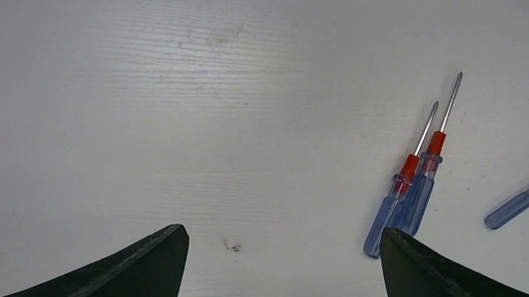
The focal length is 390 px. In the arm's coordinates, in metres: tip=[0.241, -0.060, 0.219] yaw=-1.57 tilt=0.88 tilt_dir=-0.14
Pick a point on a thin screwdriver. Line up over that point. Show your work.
Thin screwdriver: at (525, 199)
Going straight down, the gripper lands at: (254, 206)
Gap right in the image ≈ 0.265 m
Gap up in the image ≈ 0.008 m
Image right, in the arm's axes = (cos(yaw), sin(yaw)) = (cos(-1.57), sin(-1.57)) = (0.001, -1.000)
Image up, in the arm's axes = (-sin(yaw), cos(yaw)) = (1.000, 0.001)
Move = gap right · image right + gap up · image up = 0.265 · (0.001, -1.000) + 0.008 · (1.000, 0.001) = (0.008, -0.265) m
Target = tip + move = (0.241, -0.060) + (0.008, -0.265) = (0.249, -0.325) m
Length of the move = √(0.008² + (-0.265)²) = 0.265 m
Lined up to begin with (within 0.02 m)? 0.265 ≥ 0.02, so no
